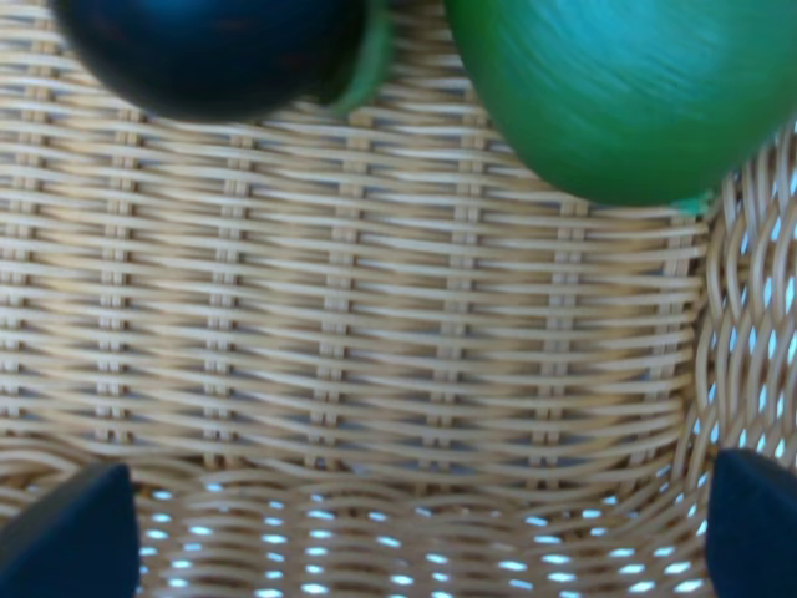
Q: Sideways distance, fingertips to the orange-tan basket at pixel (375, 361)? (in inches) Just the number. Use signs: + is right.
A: -0.4
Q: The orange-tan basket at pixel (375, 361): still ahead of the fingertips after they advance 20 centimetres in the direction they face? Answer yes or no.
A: No.
